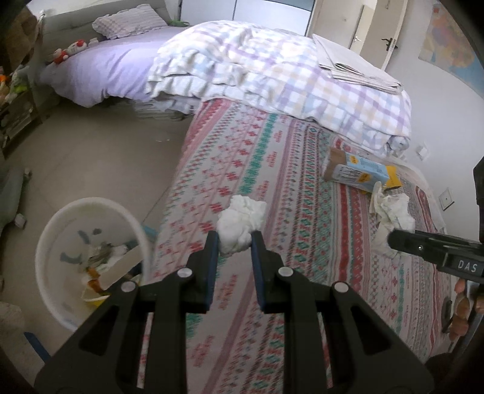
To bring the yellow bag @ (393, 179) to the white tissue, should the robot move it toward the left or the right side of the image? left
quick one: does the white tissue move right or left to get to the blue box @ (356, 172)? right
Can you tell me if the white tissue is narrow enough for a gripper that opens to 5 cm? yes
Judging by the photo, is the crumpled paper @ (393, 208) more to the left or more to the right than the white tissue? right
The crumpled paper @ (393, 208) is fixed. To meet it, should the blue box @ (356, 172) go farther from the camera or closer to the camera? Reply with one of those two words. closer
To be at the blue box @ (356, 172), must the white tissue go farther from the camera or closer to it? farther
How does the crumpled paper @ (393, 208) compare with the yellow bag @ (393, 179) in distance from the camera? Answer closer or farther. closer
